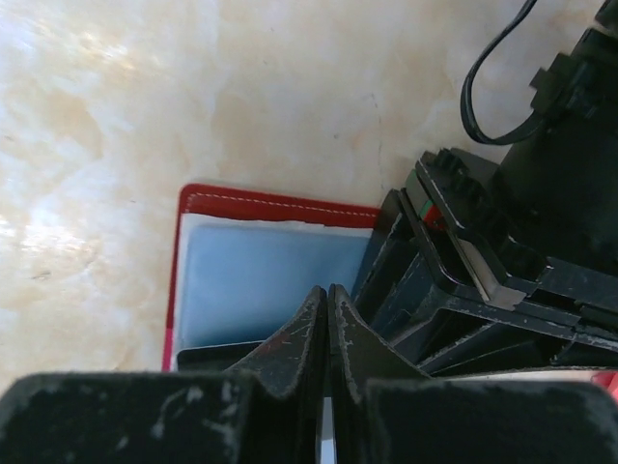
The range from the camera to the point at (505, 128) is eighteen centimetres.
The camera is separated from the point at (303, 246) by sixteen centimetres.
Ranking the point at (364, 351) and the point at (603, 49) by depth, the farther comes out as the point at (603, 49).
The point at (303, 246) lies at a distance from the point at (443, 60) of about ten centimetres.
